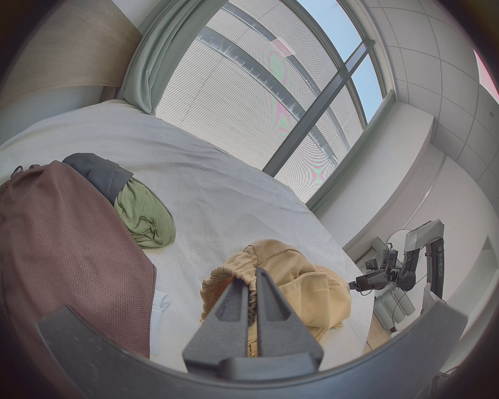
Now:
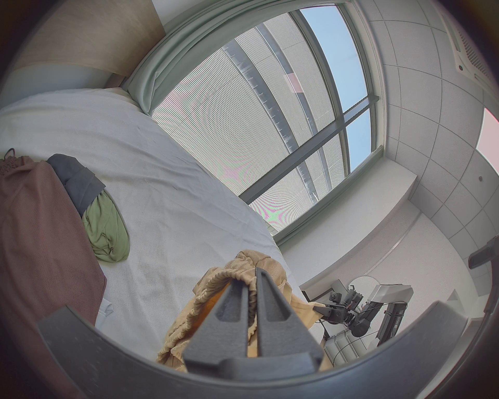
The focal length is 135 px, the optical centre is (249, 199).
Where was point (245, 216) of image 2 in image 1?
[275, 187]
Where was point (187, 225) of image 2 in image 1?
[225, 199]
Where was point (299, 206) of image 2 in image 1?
[324, 169]
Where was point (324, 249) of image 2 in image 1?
[358, 208]
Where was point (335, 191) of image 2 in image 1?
[356, 146]
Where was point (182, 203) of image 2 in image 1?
[214, 181]
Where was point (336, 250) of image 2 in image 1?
[371, 206]
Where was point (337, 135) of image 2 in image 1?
[344, 88]
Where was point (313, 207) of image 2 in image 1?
[336, 169]
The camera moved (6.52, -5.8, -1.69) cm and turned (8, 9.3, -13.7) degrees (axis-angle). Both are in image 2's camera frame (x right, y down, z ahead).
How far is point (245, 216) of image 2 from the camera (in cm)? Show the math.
In image 1: (275, 187)
Lens distortion: small
With the camera's turn undone = (275, 187) rotated by (-8, -9.3, 13.7) degrees = (253, 210)
Shift in x = 253 - 245 = 8 px, too small to triangulate
Estimated depth ≈ 118.1 cm
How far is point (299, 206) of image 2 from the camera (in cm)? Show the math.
In image 1: (324, 169)
Lens distortion: too large to triangulate
Estimated depth ≈ 203.7 cm
